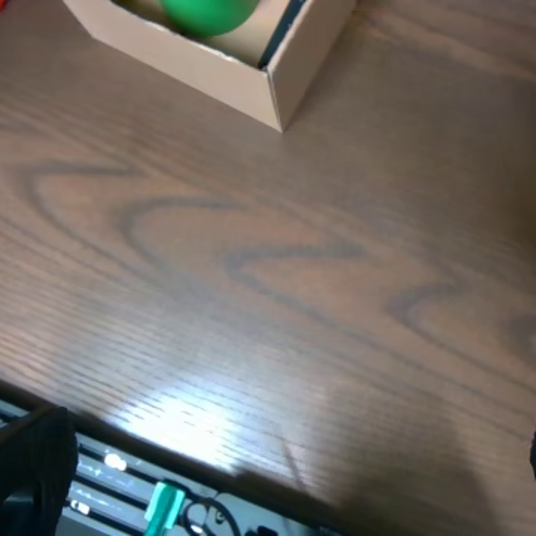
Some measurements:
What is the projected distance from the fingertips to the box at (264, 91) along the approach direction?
That'd be 28.7 cm.
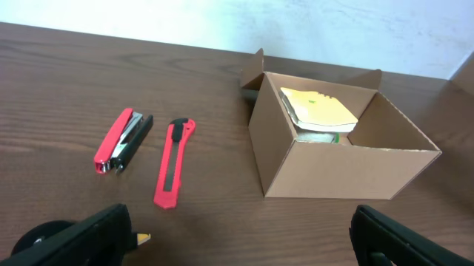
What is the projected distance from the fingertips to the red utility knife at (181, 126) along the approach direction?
That'd be 23.9 cm.
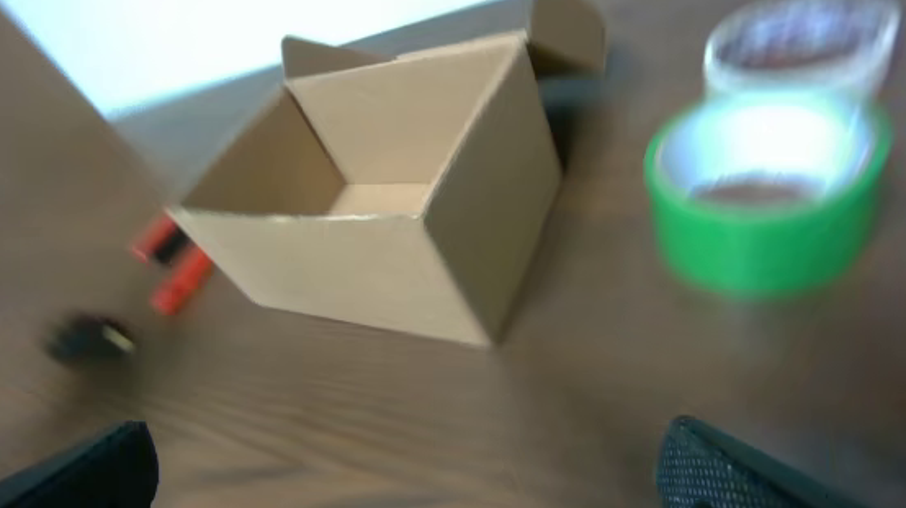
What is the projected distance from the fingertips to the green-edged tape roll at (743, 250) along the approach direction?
That'd be 13.5 cm.
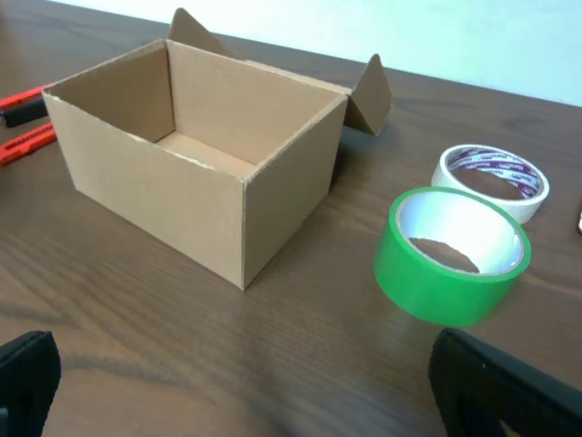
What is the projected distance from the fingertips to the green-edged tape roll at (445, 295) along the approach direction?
That'd be 13.2 cm.
